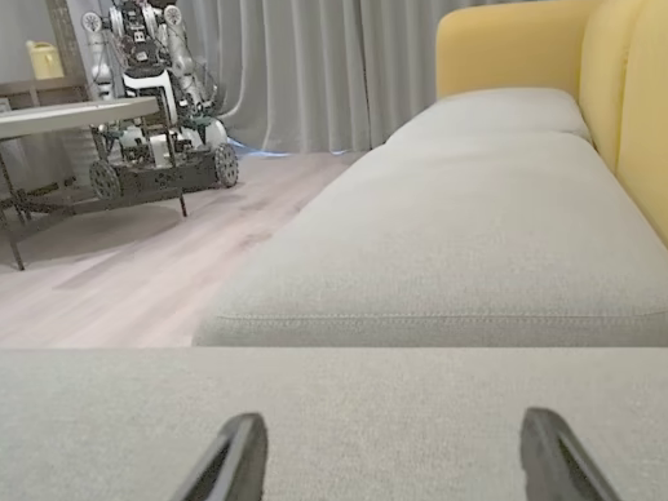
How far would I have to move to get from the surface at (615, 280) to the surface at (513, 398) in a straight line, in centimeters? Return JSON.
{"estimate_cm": 31.5}

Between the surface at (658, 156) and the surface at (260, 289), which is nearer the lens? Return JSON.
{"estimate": "surface at (260, 289)"}

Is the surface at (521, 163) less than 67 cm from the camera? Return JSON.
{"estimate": false}

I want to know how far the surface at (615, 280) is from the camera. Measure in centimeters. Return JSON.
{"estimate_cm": 63.3}

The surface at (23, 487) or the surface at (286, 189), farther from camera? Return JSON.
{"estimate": "surface at (286, 189)"}

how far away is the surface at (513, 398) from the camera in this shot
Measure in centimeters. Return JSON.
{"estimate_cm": 37.8}

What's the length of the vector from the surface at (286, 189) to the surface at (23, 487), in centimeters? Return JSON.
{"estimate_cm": 256.5}

